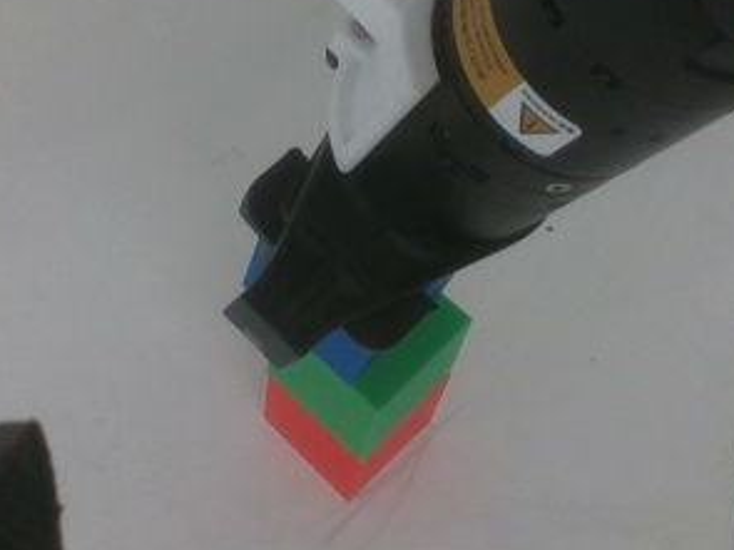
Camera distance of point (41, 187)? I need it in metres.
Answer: In this image, the depth of point (41, 187) is roughly 0.540 metres.
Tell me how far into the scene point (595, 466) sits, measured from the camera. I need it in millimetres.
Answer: In this image, the depth of point (595, 466) is roughly 483 millimetres.
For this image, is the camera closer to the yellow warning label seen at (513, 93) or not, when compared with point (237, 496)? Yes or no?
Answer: Yes.
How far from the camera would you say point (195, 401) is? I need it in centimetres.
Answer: The camera is separated from point (195, 401) by 48.8 centimetres.
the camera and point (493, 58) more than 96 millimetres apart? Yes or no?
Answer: Yes.
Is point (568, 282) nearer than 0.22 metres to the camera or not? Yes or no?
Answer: No.
